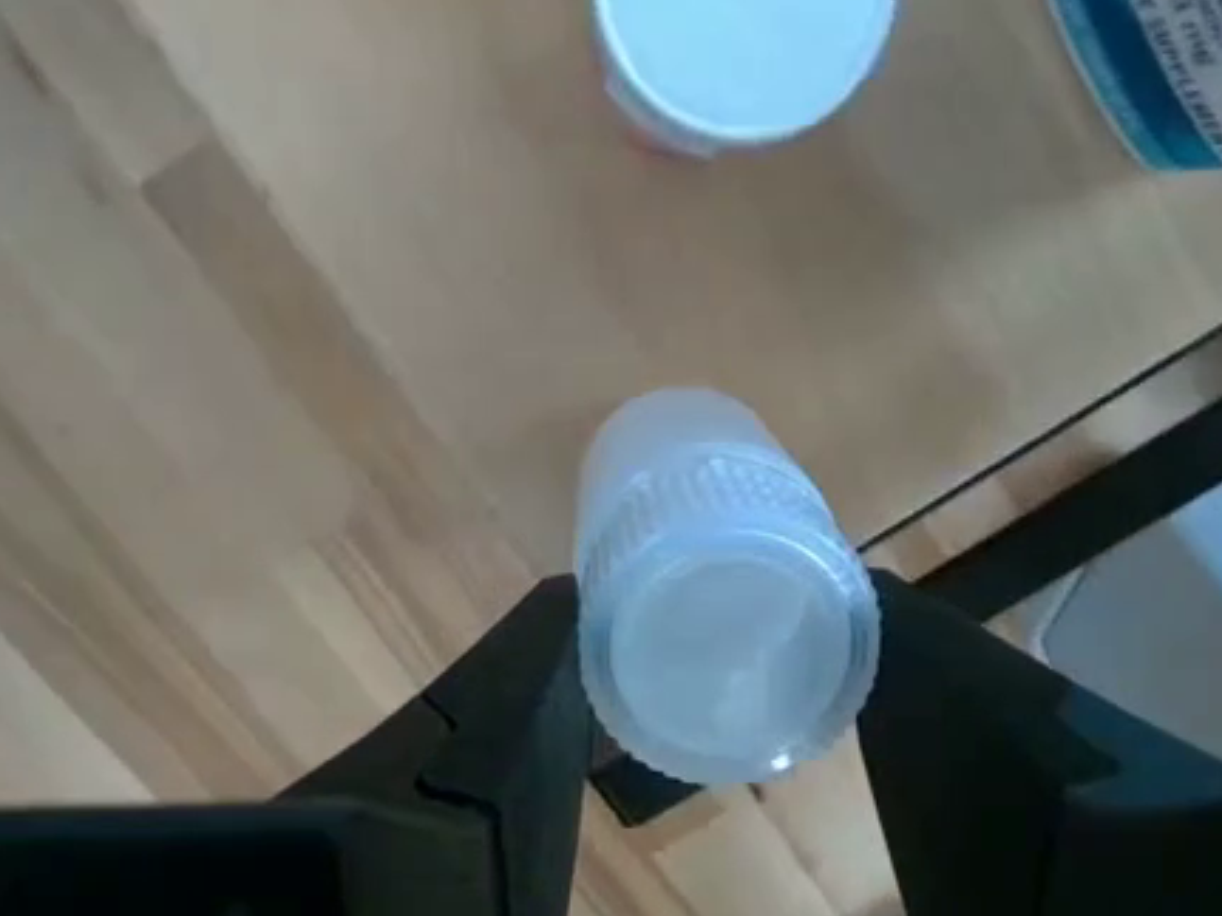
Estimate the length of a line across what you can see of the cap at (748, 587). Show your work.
Physical size ≈ 2.8 cm
Endpoints: (579, 587), (871, 587)
Size in the image = 871 - 579 = 292 px
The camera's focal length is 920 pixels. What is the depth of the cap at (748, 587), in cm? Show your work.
Distance from the camera = focal length · physical size / size in the image = 920 · 2.8 / 292 = 8.8 cm
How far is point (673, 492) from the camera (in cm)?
9.6
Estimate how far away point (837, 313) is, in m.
0.151
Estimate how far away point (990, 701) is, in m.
0.072
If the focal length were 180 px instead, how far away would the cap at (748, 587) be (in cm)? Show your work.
Distance from the camera = focal length · physical size / size in the image = 180 · 2.8 / 292 = 1.7 cm
